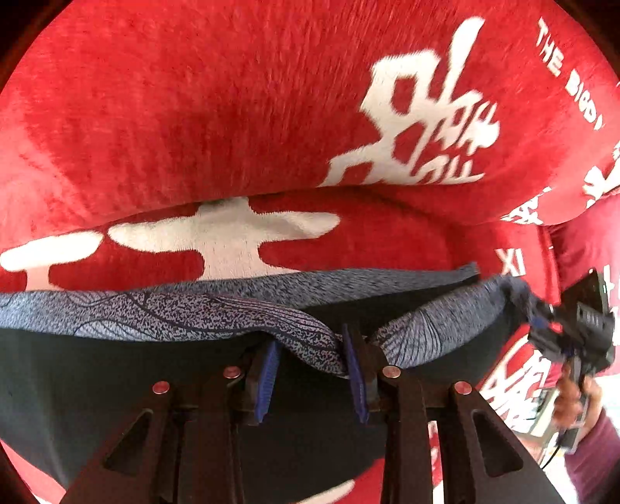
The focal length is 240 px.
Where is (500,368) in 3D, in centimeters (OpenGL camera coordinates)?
(29.7, -16.3, -25.6)

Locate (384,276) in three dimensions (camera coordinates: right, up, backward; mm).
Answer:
(65, -11, -199)

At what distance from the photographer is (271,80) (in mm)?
80

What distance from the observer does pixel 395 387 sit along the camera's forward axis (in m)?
0.069

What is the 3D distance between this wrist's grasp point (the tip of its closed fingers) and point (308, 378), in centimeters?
4.5

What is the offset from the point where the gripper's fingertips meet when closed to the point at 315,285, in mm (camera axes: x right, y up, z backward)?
(4, 19, -44)

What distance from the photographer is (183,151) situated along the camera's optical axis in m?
0.096

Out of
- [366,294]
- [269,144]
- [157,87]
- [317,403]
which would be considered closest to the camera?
[157,87]

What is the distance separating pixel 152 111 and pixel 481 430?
0.572 feet

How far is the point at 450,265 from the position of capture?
0.260m

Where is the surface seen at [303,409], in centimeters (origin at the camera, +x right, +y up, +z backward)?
(-0.4, -10.1, -14.3)

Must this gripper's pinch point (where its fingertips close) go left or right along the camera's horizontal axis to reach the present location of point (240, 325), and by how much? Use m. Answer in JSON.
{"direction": "left", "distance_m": 0.037}

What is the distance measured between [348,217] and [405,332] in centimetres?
10.5

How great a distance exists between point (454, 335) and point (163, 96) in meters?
0.241

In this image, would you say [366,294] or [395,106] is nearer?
[395,106]

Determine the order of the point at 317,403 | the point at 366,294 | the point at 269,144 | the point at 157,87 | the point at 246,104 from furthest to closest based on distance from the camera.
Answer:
the point at 366,294 > the point at 317,403 > the point at 269,144 > the point at 246,104 > the point at 157,87

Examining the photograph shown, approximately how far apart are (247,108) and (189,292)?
4.76 inches

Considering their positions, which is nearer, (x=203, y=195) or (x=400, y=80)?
(x=400, y=80)

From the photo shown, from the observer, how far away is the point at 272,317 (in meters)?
0.120

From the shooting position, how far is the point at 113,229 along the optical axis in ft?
0.452

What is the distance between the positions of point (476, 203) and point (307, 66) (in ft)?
0.842

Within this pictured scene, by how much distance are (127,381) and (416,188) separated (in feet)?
0.955

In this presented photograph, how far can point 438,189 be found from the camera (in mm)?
215

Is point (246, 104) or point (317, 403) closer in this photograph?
point (246, 104)

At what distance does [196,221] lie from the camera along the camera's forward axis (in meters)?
0.158

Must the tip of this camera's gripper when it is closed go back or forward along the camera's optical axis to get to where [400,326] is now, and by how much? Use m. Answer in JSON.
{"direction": "forward", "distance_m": 0.029}

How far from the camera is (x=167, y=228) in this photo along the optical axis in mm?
152
